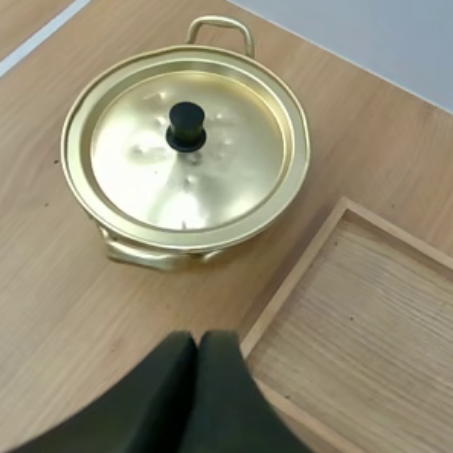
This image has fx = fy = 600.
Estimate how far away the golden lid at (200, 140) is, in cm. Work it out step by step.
Real size ≈ 16.6 cm
Edge pixels: (85, 209), (288, 88)
Apparent size = √((288 - 85)² + (209 - 88)²) = 236 px
Distance from the camera = focal length × real size / apparent size = 600 × 16.6 / 236 = 42.2 cm
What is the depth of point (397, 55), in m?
0.52
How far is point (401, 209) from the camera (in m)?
0.48
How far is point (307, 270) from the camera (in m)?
0.43
